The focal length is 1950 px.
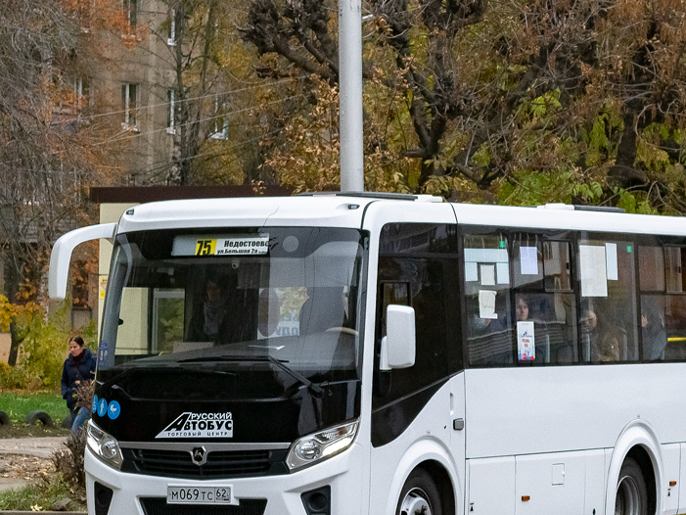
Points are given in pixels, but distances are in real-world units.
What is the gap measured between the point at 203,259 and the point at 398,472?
6.65ft

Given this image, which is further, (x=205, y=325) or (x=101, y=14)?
(x=101, y=14)

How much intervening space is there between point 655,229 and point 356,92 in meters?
3.06

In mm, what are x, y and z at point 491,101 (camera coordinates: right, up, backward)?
(1670, 1752, -21839)

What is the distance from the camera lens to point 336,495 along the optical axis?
13.0m

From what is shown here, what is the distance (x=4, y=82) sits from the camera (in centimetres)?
4190

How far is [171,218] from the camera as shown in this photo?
14007 mm

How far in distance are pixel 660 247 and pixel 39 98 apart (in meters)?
27.9

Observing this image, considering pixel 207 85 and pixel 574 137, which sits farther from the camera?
pixel 207 85

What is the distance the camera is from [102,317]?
1417cm

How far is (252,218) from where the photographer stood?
540 inches

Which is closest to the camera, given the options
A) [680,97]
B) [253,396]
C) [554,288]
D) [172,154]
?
[253,396]

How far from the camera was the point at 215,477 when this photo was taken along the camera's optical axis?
13280mm

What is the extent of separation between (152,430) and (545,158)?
338 inches

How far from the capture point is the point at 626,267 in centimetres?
1650

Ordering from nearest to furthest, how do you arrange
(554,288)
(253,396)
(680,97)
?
(253,396)
(554,288)
(680,97)

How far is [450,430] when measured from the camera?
14.0 m

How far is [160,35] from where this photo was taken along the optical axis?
173 ft

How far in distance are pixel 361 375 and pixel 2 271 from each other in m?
38.3

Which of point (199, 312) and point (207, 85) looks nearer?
point (199, 312)

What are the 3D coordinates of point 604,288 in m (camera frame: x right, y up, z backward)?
(2.17, -0.26, -16.18)

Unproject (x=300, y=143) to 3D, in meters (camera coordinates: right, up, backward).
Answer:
(-0.48, 1.29, -22.07)

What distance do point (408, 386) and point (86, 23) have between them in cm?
3484
